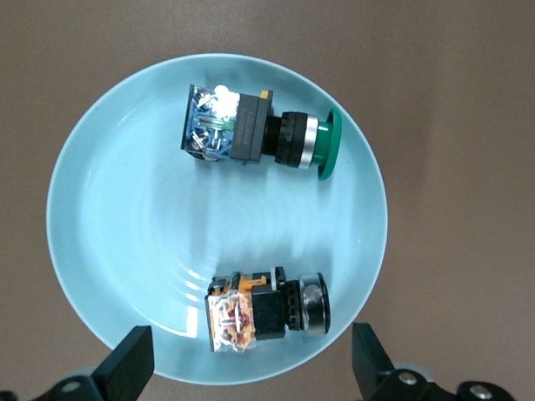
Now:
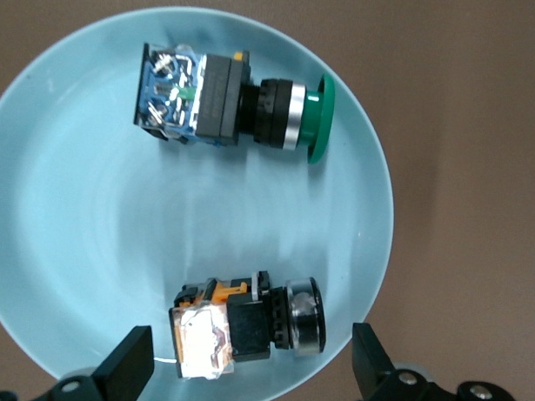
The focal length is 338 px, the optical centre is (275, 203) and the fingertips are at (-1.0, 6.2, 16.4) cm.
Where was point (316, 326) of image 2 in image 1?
[322, 312]
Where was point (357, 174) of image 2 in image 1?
[359, 188]
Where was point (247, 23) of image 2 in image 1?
[271, 66]
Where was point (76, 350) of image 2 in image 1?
[125, 326]
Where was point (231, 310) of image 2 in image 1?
[255, 298]
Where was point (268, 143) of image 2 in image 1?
[286, 163]
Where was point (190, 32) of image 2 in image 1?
[224, 72]
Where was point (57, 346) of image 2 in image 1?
[110, 323]
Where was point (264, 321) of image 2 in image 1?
[281, 307]
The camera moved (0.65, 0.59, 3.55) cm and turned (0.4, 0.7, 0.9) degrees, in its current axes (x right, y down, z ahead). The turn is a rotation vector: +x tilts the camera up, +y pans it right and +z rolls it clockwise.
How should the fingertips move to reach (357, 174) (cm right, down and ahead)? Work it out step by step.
Same point in image 1: (359, 188)
Lens distortion: small
With the camera's turn undone = (359, 188) rotated by (-0.4, -0.7, -0.9) degrees = (354, 189)
Shift in y = 189 − 174 = 15 px
Pixels from centre = 189 − 203 = -14 px
Depth = (focal length × move down − pixels from centre × move ahead) / shift = (338 × 0.59 − (-14) × 3.55) / 15 = (199.42 − (-49.7)) / 15 = 249.12 / 15 = 16.6 cm
Right of the camera = (x − centre x) × depth / focal length = (357 − 275) × 16.6 / 338 = 4.0 cm
Down from the camera = (y − centre y) × depth / focal length = (174 − 203) × 16.6 / 338 = -1.4 cm
Offset = (right, down, depth) − fingertips = (4.0, -1.4, 16.6) − (-1.0, 6.2, 16.4) = (5.0, -7.6, 0.2) cm
Between the fingers? no
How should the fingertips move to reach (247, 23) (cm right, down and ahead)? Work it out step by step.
Same point in image 1: (271, 66)
Lens distortion: small
With the camera's turn undone = (271, 66) rotated by (-0.4, -0.7, -0.9) degrees = (265, 69)
Shift in y = 69 − 23 = 46 px
Pixels from centre = 69 − 203 = -134 px
Depth = (focal length × move down − pixels from centre × move ahead) / shift = (338 × 0.59 − (-134) × 3.55) / 46 = (199.42 − (-475.7)) / 46 = 675.12 / 46 = 14.7 cm
Right of the camera = (x − centre x) × depth / focal length = (247 − 275) × 14.7 / 338 = -1.2 cm
Down from the camera = (y − centre y) × depth / focal length = (23 − 203) × 14.7 / 338 = -7.8 cm
Offset = (right, down, depth) − fingertips = (-1.2, -7.8, 14.7) − (-1.0, 6.2, 16.4) = (-0.2, -14.0, -1.7) cm
Between the fingers? no
